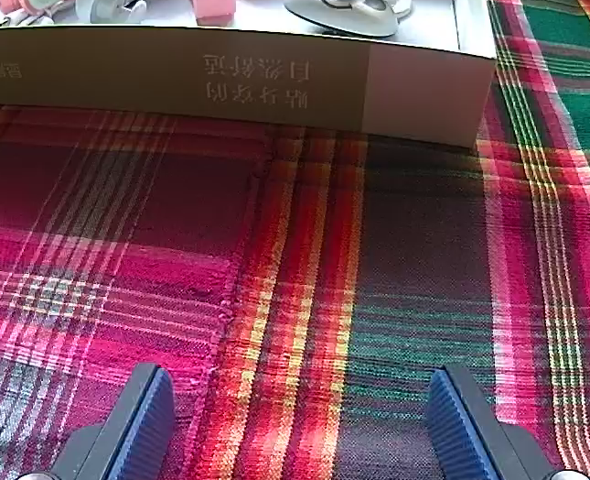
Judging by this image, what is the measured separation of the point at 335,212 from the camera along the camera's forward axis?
0.526 ft

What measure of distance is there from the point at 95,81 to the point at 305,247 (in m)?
0.093

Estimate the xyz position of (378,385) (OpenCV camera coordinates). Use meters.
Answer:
(0.019, 0.034, 0.127)

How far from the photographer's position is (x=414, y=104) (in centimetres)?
16.7

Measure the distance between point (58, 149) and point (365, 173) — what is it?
0.103 meters

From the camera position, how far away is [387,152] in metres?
0.174

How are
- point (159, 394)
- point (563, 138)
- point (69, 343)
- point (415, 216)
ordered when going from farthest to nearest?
1. point (563, 138)
2. point (415, 216)
3. point (69, 343)
4. point (159, 394)

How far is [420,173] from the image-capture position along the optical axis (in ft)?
0.556

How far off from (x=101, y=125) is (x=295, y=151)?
0.070 metres

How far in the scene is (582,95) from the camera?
198 mm

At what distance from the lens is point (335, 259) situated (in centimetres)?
15.0

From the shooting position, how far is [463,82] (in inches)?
6.21

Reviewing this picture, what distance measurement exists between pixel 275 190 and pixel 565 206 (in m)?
0.090

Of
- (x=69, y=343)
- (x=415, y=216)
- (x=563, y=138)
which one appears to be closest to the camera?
(x=69, y=343)

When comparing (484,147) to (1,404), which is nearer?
(1,404)

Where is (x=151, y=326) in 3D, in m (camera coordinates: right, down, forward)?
(-0.036, 0.022, 0.137)

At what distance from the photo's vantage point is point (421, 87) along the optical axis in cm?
16.1

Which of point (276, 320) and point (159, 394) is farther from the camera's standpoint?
point (276, 320)

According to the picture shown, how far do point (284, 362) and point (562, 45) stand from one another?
0.634 feet

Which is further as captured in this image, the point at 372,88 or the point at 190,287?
the point at 372,88

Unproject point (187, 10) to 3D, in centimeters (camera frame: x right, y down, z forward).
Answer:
(-4.8, -10.2, 23.4)

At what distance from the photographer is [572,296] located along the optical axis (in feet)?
0.463

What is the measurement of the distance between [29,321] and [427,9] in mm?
204
